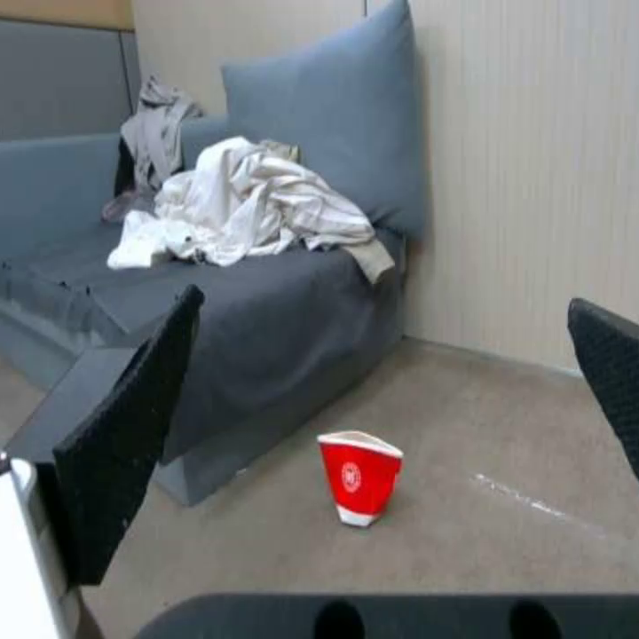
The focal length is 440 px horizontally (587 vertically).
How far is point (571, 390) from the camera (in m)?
0.999
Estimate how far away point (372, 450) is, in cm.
70.7
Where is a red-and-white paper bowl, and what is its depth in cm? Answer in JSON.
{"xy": [360, 475], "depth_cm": 71.1}
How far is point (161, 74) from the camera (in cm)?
182.2
